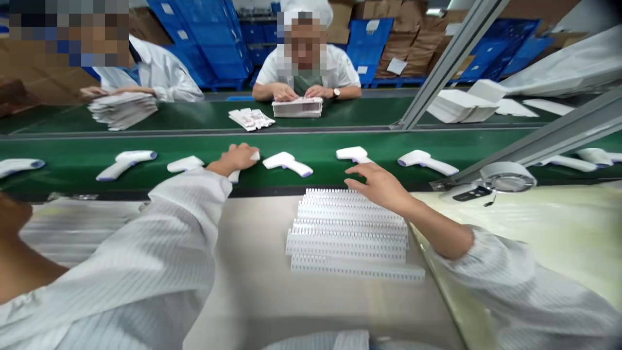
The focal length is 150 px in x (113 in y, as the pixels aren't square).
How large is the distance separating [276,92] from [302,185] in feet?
1.702

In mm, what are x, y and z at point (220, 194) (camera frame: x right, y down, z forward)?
(-173, 53, 274)

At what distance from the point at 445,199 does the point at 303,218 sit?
34.3 centimetres

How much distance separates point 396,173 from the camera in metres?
0.506

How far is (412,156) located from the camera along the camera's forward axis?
45.9 cm

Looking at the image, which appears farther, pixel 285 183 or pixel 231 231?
pixel 285 183

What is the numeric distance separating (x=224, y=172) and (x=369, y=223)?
34.6cm

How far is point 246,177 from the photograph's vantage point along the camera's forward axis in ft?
1.521

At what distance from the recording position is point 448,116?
0.609m

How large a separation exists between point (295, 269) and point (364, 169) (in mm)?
279

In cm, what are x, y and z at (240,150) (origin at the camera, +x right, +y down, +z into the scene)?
(-20.7, -7.8, 41.2)

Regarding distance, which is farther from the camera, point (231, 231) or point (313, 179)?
point (313, 179)

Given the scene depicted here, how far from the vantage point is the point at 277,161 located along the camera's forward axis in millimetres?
450

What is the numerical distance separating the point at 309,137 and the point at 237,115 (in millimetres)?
334

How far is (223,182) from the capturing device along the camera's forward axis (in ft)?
0.939

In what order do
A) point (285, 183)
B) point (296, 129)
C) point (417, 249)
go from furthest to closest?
1. point (296, 129)
2. point (285, 183)
3. point (417, 249)

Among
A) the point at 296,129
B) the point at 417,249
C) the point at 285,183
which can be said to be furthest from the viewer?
the point at 296,129

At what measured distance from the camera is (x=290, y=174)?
1.485 ft

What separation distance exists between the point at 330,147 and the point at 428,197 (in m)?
0.382

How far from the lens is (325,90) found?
0.667 meters

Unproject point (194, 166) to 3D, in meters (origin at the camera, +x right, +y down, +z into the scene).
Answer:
(-0.356, -0.022, 0.444)

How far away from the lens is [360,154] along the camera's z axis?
466 mm
